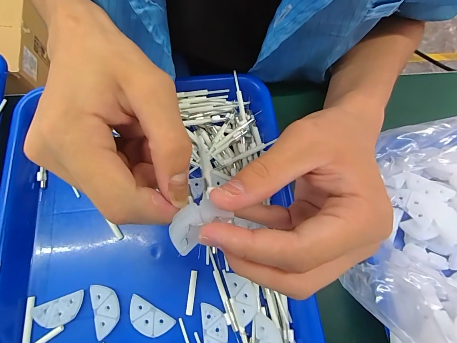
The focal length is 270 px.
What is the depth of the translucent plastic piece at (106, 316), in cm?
21.7
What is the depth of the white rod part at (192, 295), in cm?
22.5
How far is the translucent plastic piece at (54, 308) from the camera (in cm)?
21.5
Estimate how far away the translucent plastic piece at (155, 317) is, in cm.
21.5
